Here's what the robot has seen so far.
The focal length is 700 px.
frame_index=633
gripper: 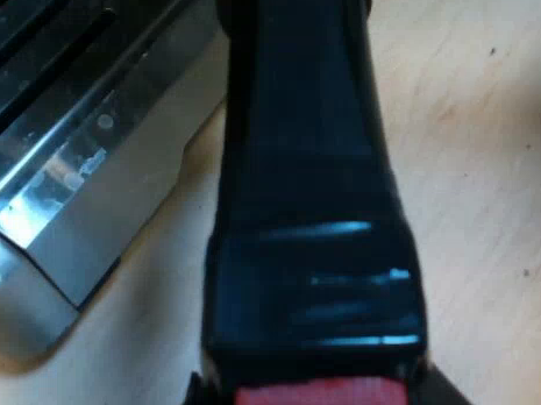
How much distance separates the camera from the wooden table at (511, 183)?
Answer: 27.8 cm
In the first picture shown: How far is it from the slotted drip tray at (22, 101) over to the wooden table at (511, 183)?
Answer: 18.1 cm
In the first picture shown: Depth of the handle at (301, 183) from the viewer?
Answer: 8.5 cm
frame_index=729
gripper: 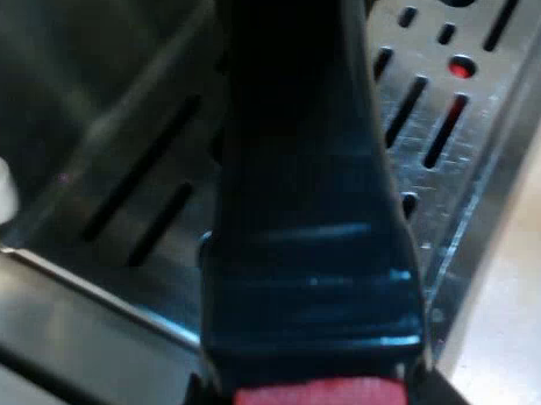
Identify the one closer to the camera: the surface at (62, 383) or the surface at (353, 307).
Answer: the surface at (353, 307)
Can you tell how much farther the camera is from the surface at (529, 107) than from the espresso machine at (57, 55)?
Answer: 6.3 cm
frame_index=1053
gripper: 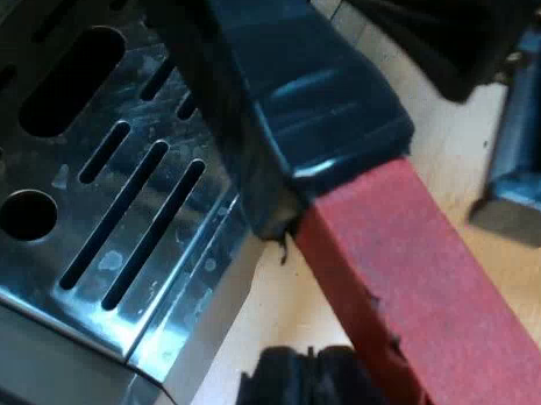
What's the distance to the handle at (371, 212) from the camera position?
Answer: 10.8 cm
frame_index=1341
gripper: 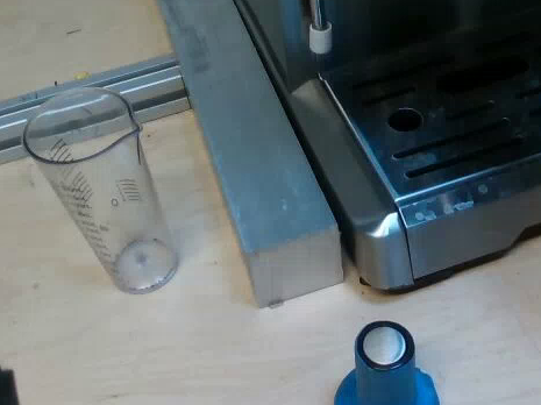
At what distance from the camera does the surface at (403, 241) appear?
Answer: 35.3 cm
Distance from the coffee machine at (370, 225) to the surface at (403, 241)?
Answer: 1.8 cm
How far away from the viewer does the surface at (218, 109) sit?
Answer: 43.1 cm
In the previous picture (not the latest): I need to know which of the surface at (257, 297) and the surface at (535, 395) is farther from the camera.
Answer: the surface at (257, 297)
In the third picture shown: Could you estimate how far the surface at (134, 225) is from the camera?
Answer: 24.8 cm
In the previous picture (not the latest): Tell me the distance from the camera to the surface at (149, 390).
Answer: 22.7 cm
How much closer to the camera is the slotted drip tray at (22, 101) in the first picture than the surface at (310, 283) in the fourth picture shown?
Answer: 17.3 cm
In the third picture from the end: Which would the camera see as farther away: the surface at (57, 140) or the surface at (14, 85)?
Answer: the surface at (57, 140)
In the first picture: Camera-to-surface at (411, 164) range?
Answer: 27.9 cm
